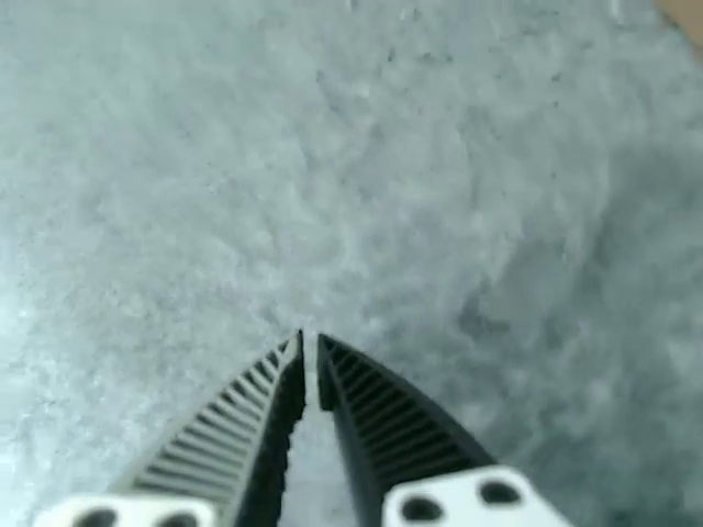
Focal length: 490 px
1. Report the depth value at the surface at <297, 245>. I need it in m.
~0.189 m
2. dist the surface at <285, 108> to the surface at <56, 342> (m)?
~0.138 m
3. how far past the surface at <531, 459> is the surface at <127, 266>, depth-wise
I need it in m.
~0.071 m
